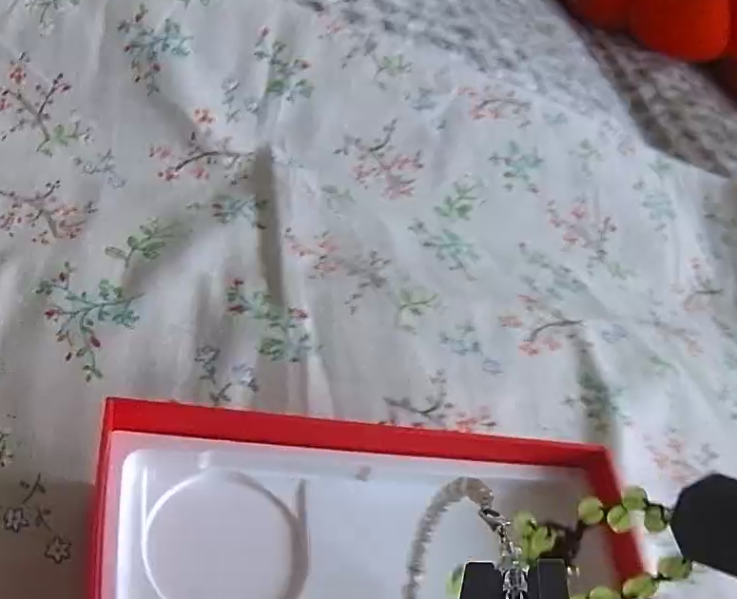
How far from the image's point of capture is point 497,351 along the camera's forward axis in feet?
1.130

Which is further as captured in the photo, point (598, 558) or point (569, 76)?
point (569, 76)

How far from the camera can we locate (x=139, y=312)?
0.282m

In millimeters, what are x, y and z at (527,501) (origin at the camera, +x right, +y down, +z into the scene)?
(56, 73, 238)

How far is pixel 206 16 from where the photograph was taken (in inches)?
15.92

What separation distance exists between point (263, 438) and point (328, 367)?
0.083 m

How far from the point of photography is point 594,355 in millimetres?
370

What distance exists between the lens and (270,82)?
0.414 m

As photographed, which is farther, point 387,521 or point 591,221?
point 591,221

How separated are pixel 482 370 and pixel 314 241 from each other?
0.354 feet

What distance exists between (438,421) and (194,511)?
12.9cm

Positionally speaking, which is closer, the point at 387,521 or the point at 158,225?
the point at 387,521

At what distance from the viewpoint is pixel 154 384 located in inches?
10.40

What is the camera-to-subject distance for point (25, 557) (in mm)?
203

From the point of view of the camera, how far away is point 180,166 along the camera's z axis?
37.7 cm

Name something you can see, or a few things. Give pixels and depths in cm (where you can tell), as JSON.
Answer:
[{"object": "red box", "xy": [369, 432], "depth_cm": 22.1}, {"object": "clear bead bracelet", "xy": [426, 539]}]

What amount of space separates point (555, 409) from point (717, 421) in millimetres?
124

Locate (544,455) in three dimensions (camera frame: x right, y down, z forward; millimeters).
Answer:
(63, 57, 243)
